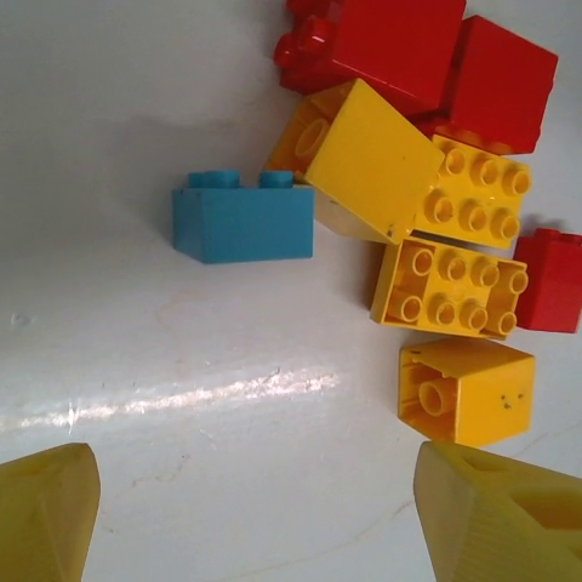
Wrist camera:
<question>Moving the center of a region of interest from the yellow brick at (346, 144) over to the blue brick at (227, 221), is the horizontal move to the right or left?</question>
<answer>left</answer>
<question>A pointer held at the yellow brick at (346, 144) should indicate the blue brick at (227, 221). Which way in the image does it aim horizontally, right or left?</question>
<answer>left</answer>
